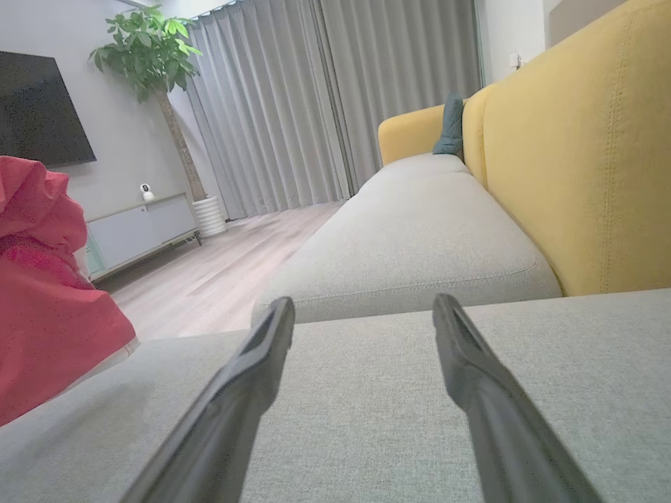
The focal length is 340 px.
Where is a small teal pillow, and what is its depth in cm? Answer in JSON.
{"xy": [450, 144], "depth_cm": 219.3}
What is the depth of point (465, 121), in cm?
189.9
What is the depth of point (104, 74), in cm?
274.7
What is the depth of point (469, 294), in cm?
55.0
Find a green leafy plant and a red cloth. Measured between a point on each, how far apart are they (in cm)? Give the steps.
Green leafy plant: at (149, 51), depth ≈ 282.1 cm
Red cloth: at (15, 322), depth ≈ 29.0 cm
Difference across the image ≈ 244.5 cm
Depth difference = 282.1 - 29.0 = 253.1 cm
Distance = √(difference across the image² + depth difference²) = √(244.5² + 253.1²) = 351.9 cm
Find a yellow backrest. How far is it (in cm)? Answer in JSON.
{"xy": [646, 123], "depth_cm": 37.7}
